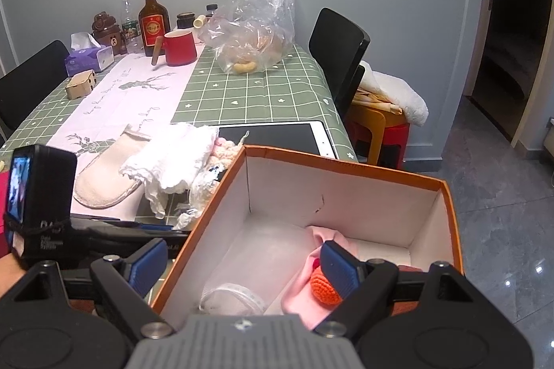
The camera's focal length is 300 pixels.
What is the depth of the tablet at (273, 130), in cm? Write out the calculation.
Actual size ≈ 17.3 cm
Opposite edges: (232, 124), (329, 139)
Apparent size = sqrt((329 - 232)^2 + (139 - 124)^2) = 98 px
Depth = focal length * actual size / apparent size = 300 * 17.3 / 98 = 53.0 cm
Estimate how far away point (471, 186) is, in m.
1.35
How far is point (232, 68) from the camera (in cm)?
72.2
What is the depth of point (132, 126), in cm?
56.7
